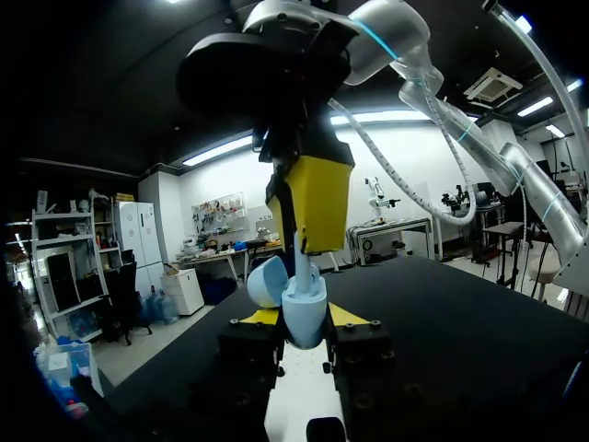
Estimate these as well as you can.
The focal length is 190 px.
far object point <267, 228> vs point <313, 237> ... point <267, 228>
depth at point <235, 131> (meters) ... 2.77
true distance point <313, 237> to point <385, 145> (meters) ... 3.49
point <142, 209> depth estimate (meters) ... 2.43
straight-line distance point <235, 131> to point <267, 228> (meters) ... 1.76
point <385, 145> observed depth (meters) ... 2.93
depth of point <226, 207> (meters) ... 3.23
